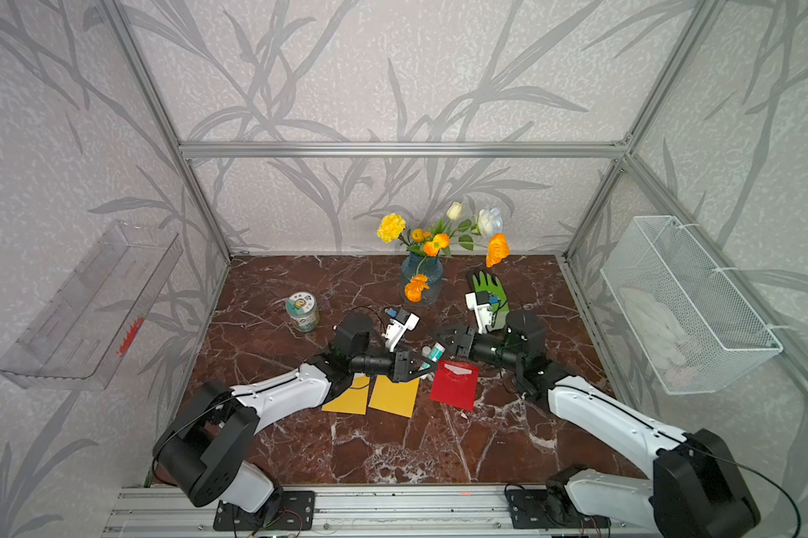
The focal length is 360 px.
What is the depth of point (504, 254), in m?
0.757
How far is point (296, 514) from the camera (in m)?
0.739
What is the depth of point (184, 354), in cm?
102.3
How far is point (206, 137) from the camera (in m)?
0.952
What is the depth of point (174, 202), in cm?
98.6
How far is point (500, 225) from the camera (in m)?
0.839
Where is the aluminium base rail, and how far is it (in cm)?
(127, 510), 76.2 cm
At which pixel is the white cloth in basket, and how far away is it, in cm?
(655, 326), 78.3 cm
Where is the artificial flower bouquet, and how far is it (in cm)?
(487, 230), 83.2 cm
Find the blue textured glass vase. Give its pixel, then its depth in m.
(431, 267), 1.014 m
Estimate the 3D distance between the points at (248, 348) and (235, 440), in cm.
60.3
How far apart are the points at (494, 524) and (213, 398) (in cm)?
63.0
